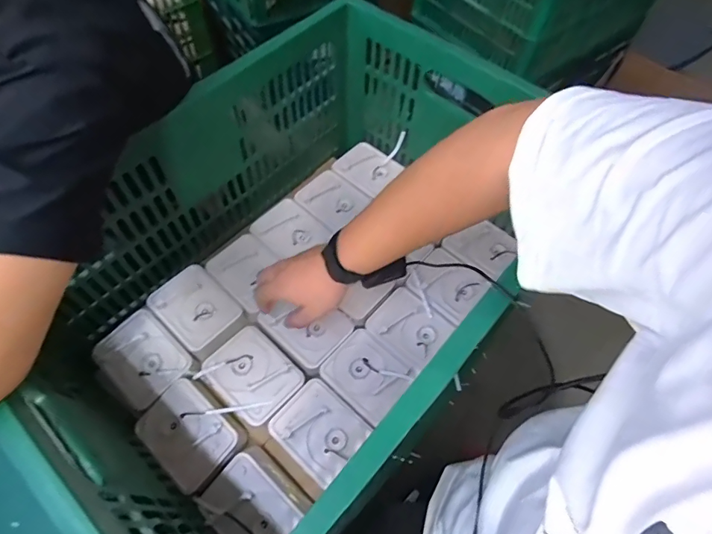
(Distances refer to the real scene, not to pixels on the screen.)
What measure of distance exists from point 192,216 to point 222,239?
90 mm

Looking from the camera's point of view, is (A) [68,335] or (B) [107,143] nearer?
(B) [107,143]

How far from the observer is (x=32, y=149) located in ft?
1.176

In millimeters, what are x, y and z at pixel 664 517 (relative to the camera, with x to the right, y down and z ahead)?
(156, 127, 222)

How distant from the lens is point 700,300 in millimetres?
222

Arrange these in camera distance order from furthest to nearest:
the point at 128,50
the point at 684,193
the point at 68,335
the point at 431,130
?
the point at 431,130 → the point at 68,335 → the point at 128,50 → the point at 684,193

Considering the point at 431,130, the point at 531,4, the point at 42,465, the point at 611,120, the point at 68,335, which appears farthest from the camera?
the point at 531,4

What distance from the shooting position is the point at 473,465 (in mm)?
516

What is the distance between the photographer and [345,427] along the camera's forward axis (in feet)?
1.931

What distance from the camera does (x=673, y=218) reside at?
8.78 inches

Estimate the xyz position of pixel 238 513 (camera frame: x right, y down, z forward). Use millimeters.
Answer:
(-144, 302, 537)

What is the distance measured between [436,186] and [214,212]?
1.374ft

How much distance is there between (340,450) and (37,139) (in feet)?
1.549

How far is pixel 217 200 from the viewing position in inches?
27.92

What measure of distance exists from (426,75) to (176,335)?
53.9 centimetres

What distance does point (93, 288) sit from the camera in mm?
621

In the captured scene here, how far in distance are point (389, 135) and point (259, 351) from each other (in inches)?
17.76

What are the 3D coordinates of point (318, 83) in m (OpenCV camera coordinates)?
(-0.063, -0.304, 0.729)

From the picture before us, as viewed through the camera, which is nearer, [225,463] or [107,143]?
[107,143]

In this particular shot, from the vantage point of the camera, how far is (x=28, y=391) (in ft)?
1.400

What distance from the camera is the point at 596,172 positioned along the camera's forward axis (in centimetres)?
28.0

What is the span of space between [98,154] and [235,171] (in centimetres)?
28.6

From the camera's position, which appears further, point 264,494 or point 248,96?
point 248,96
